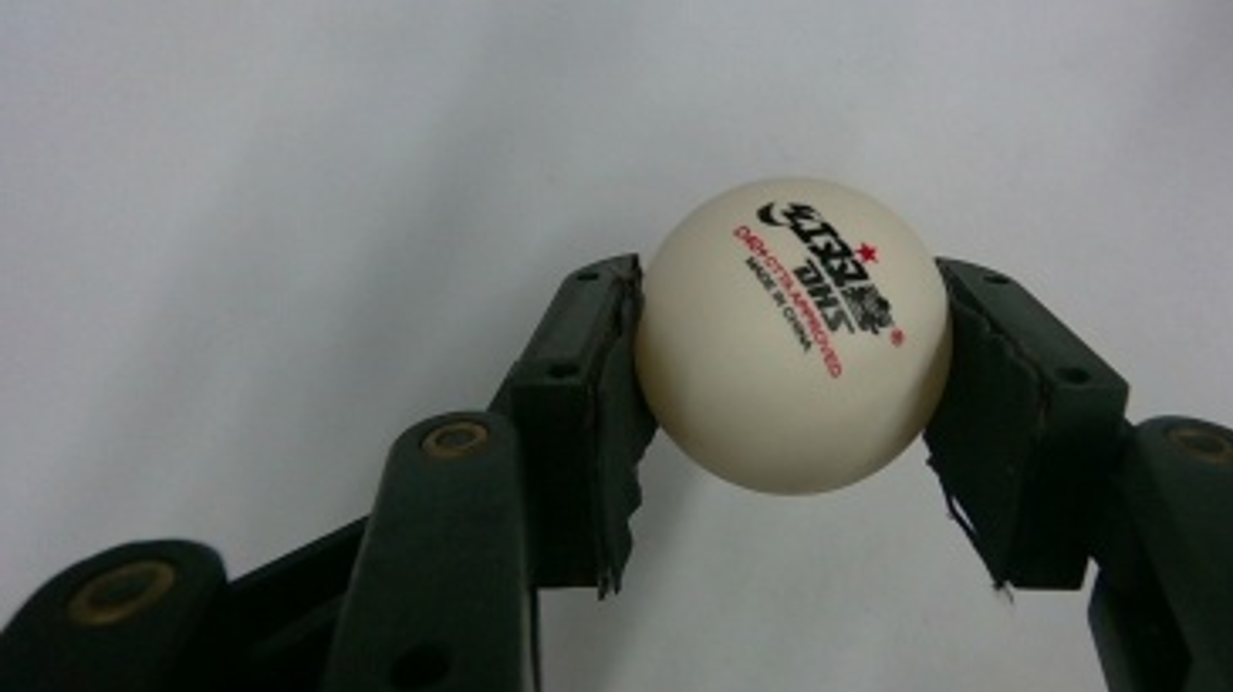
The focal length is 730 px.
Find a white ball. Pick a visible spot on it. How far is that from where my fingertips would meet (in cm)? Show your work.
Where the fingertips would meet: at (782, 336), depth ≈ 11.2 cm
White ball: at (792, 332), depth ≈ 6.9 cm
Forward = object depth − fingertip depth = 6.9 − 11.2 = -4.3 cm
Right of the fingertips ≈ -0.3 cm
Down from the fingertips ≈ -0.3 cm
Distance = √(forward² + right² + down²) = √((-4.3)² + (-0.3)² + (-0.3)²) = 4.3 cm
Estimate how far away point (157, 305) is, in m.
0.158
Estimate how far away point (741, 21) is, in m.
0.174
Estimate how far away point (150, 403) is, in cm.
15.6
